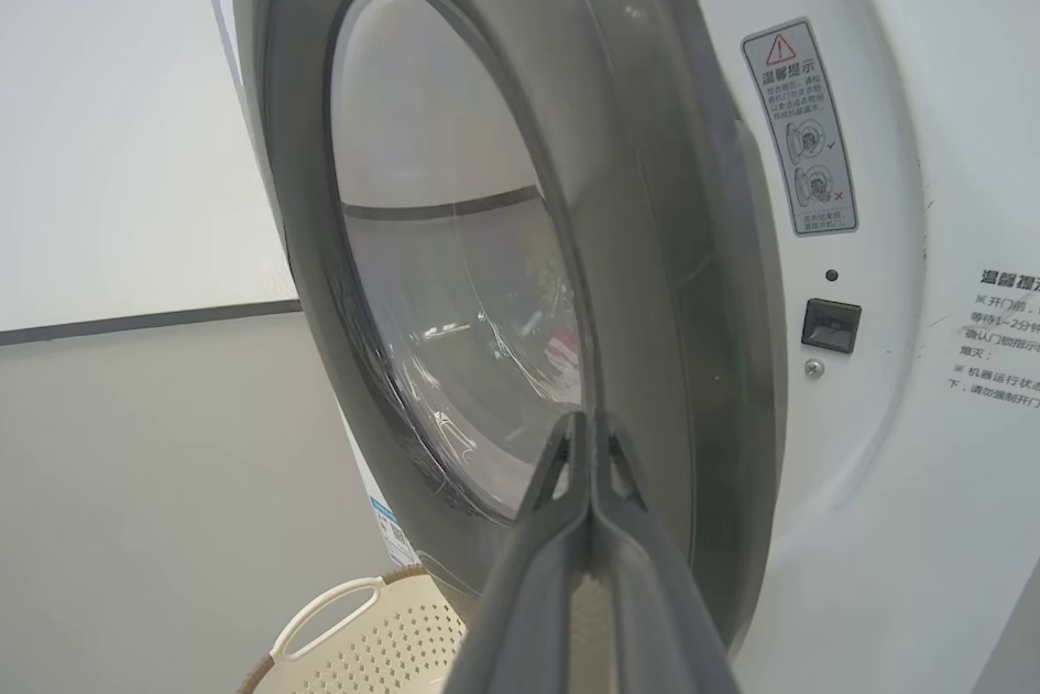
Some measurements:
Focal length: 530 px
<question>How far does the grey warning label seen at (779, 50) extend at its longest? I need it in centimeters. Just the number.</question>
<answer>7.5</answer>
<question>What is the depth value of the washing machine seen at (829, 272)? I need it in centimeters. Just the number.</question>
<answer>20.7</answer>
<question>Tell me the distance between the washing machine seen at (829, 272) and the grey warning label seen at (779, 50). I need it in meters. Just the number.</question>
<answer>0.084</answer>
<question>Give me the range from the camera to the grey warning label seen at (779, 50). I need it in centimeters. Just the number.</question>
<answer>18.7</answer>
